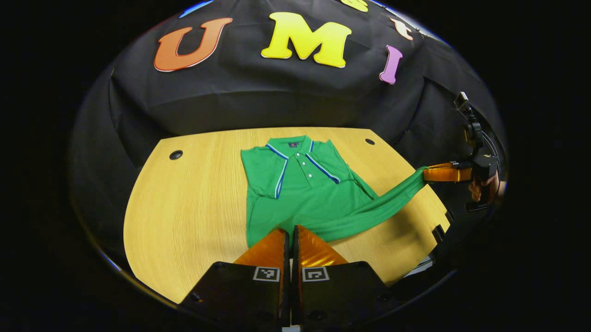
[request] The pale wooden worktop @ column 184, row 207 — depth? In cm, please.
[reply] 26.7 cm
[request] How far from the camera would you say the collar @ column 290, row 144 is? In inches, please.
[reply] 20.2 in
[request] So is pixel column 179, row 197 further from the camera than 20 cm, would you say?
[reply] Yes
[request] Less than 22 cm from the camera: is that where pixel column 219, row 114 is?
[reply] No
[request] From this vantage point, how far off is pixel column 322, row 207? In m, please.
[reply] 0.325 m
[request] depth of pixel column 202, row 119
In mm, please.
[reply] 486 mm
